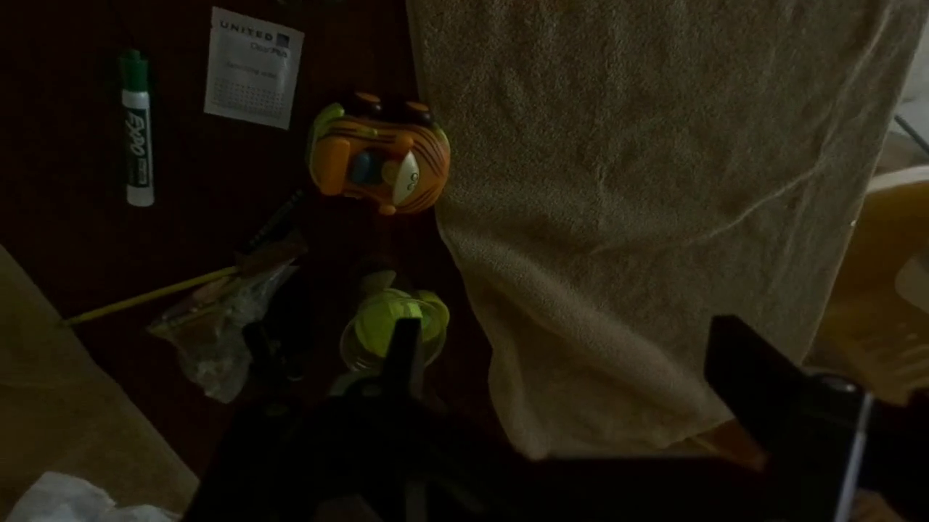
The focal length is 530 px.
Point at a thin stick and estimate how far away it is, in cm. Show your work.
Position in the image: (152, 294)
Opposite edges: (62, 324), (235, 269)
Size in the image = √((235 - 62)² + (324 - 269)²) = 182 px
Real size ≈ 15.8 cm
Depth = focal length × real size / size in the image = 530 × 15.8 / 182 = 46.0 cm
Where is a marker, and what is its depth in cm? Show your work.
Position in the image: (137, 137)
Opposite edges: (133, 49), (141, 207)
Size in the image = √((141 - 133)² + (207 - 49)²) = 158 px
Real size ≈ 12.3 cm
Depth = focal length × real size / size in the image = 530 × 12.3 / 158 = 41.3 cm
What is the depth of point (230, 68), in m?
0.409
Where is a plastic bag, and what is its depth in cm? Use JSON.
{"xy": [225, 327], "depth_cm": 47.8}
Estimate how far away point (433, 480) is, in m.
0.091
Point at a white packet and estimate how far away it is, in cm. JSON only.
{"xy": [254, 69], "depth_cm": 41.4}
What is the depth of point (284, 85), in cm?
42.7
